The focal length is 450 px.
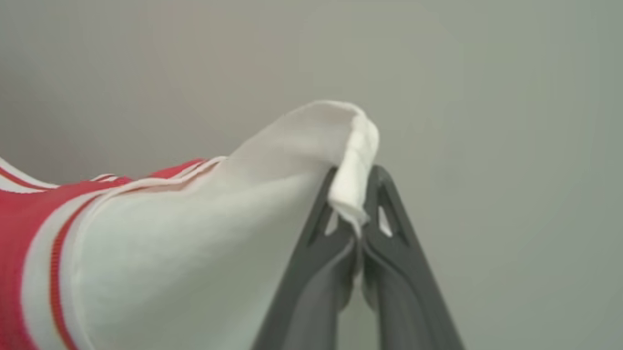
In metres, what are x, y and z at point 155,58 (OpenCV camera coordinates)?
(-0.101, -0.076, 0.291)

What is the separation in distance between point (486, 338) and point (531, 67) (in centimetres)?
19.0

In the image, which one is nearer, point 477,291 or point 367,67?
point 367,67

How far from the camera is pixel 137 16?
0.28 meters

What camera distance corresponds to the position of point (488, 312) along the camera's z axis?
1.015ft

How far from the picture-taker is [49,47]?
30.6 centimetres

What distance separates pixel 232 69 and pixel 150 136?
0.08m

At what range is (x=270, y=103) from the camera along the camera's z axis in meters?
0.29

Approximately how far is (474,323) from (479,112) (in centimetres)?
15.0

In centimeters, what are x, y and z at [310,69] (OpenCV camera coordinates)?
(-0.1, -6.6, 27.4)

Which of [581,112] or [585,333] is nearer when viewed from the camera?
[581,112]

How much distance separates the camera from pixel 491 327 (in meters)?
0.31

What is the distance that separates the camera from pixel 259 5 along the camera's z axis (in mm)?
270

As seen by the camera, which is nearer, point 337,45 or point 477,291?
point 337,45

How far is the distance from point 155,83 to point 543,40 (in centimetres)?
24.7

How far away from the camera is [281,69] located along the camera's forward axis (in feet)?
0.91

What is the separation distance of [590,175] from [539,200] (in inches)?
1.36

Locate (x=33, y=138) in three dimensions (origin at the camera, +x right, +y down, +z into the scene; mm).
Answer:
(-208, -28, 345)

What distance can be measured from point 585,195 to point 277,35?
21.6 centimetres

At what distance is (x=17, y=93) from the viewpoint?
332 mm

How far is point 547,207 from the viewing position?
0.28 metres
